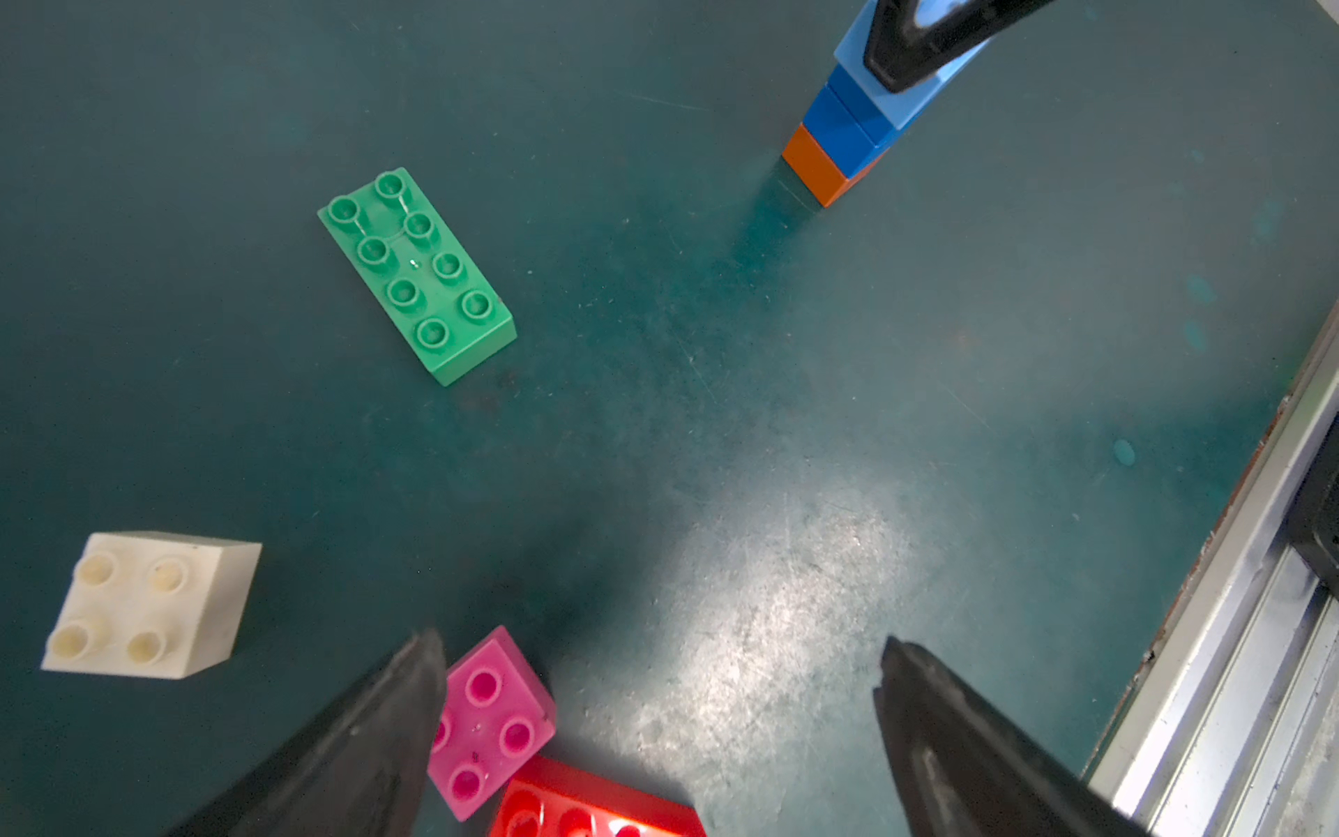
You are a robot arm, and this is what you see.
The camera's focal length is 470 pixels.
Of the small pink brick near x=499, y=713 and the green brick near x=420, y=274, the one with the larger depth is the green brick.
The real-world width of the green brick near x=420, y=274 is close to 3.1cm.
